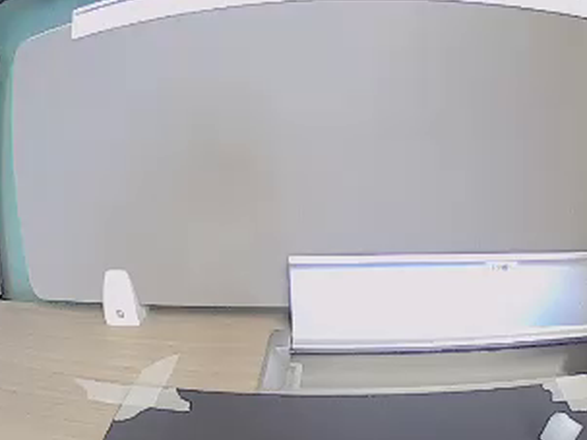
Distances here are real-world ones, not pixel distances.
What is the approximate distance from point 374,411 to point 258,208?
0.216 m

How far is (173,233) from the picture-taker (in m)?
0.530

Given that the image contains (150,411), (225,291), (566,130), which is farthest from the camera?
(225,291)

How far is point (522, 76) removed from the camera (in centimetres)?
44.5

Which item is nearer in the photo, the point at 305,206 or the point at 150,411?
the point at 150,411

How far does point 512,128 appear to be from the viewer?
1.516 feet

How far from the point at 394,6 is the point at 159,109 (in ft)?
0.764

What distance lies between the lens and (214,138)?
495mm

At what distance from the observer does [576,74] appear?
17.14 inches

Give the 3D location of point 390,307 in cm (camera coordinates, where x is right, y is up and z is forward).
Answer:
(9.0, -8.1, 50.9)

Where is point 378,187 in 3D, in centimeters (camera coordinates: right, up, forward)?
(7.6, 3.0, 49.4)

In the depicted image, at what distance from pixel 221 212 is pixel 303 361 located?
0.159 m

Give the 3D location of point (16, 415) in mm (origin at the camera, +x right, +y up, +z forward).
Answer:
(-267, -167, 377)

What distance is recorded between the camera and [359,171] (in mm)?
491

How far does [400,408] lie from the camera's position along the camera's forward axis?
0.395m

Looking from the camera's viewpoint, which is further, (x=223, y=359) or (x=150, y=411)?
(x=223, y=359)

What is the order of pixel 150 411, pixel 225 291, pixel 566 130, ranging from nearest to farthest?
pixel 150 411 < pixel 566 130 < pixel 225 291

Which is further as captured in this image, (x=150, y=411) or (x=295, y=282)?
(x=295, y=282)

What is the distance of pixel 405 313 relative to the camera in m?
0.508

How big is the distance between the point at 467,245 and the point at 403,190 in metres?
0.081

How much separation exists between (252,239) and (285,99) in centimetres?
13.6

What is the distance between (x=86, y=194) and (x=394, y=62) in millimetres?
334

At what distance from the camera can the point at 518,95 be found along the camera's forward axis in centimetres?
45.2
